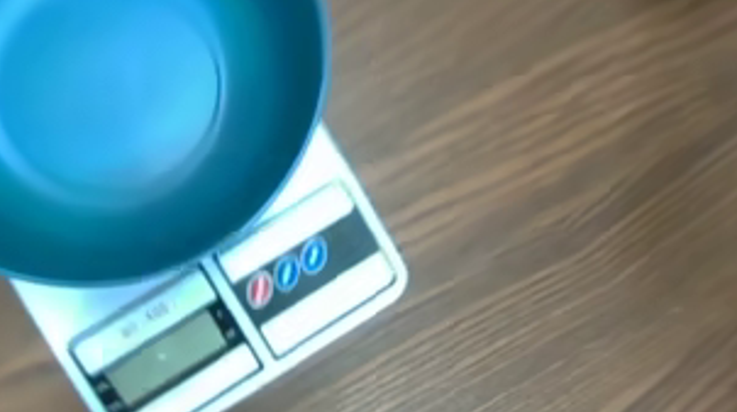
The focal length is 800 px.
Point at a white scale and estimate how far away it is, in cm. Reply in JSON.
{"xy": [169, 344], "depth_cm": 34.7}
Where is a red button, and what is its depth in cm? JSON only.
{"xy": [262, 288], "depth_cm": 35.5}
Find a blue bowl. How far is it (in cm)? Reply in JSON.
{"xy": [84, 64], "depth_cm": 33.3}
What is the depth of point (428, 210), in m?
0.387
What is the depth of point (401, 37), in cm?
39.3
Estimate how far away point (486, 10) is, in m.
0.400
